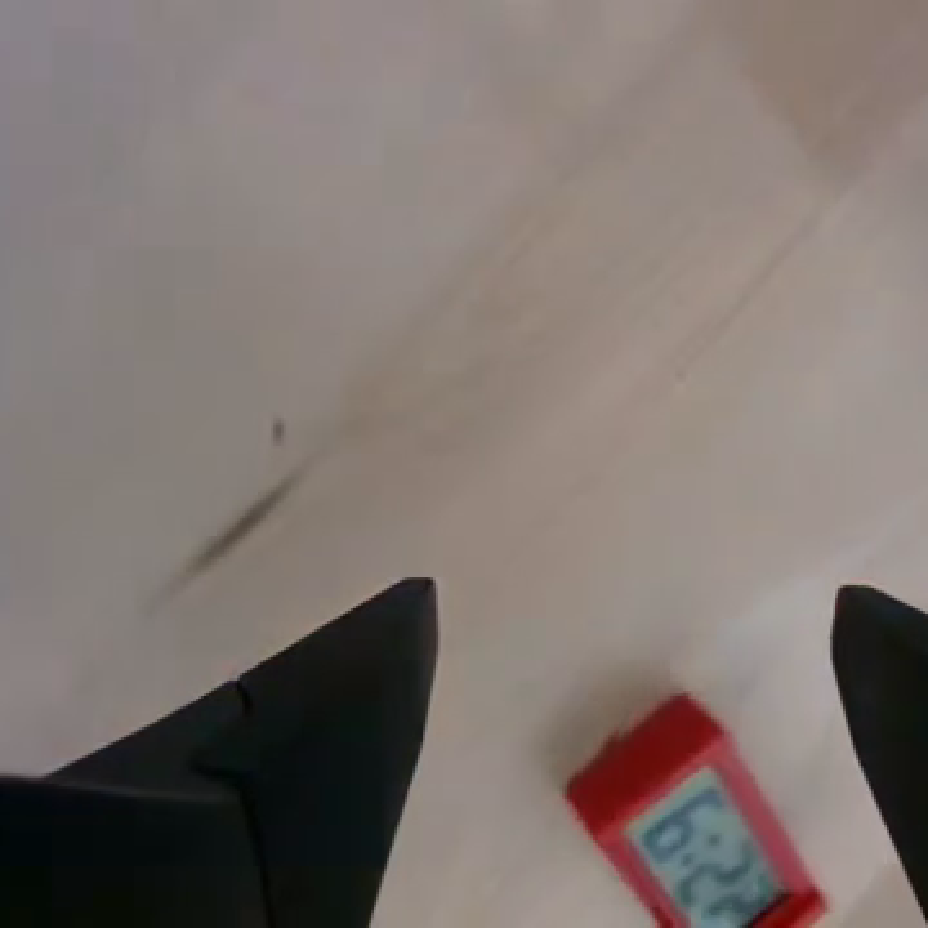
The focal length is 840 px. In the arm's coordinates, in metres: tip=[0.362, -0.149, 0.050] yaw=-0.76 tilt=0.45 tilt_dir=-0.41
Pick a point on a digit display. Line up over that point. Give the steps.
Digit display: pixel (692, 836)
Going straight down, the gripper lands at: (495, 525)
Offset right in the image ≈ 0.041 m
Offset up in the image ≈ -0.073 m
Image right, in the arm's axes = (cos(yaw), sin(yaw)) = (cos(-0.76), sin(-0.76)) = (0.725, -0.689)
Image up, in the arm's axes = (-sin(yaw), cos(yaw)) = (0.689, 0.725)
Move = offset right × image right + offset up × image up = 0.041 × (0.725, -0.689) + (-0.073) × (0.689, 0.725) = (-0.021, -0.081) m
New position = tip + move = (0.362, -0.149) + (-0.021, -0.081) = (0.341, -0.230) m
Length of the move = √((-0.021)² + (-0.081)²) = 0.084 m
Already lined up (within 0.02 m)? 0.084 ≥ 0.02, so no
